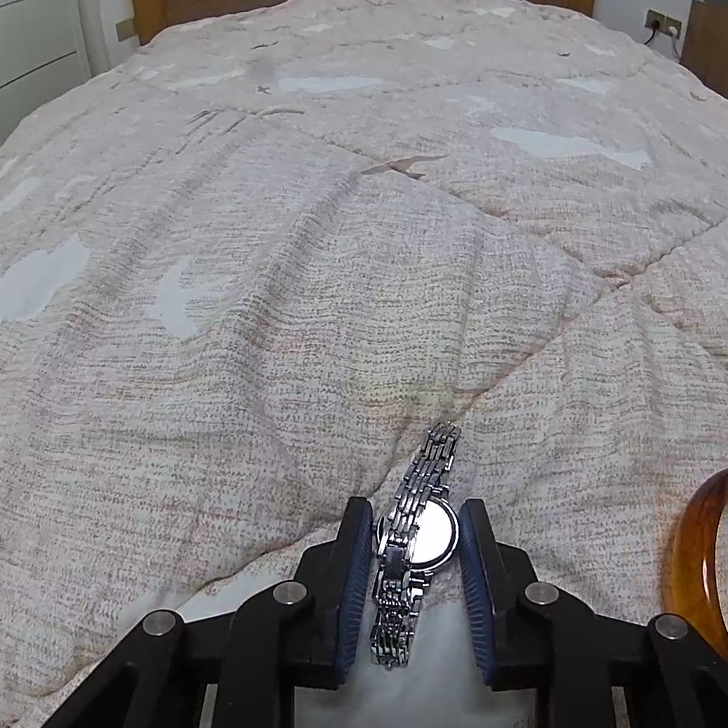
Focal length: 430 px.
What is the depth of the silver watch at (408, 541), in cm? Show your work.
True size ≈ 2.0 cm
Endpoints: (376, 528), (449, 559)
Size in the image = √((449 − 376)² + (559 − 528)²) = 79 px
Depth = focal length × true size / size in the image = 430 × 2.0 / 79 = 10.9 cm
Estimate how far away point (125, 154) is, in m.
0.27
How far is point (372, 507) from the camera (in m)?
0.11
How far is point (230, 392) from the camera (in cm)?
12.6
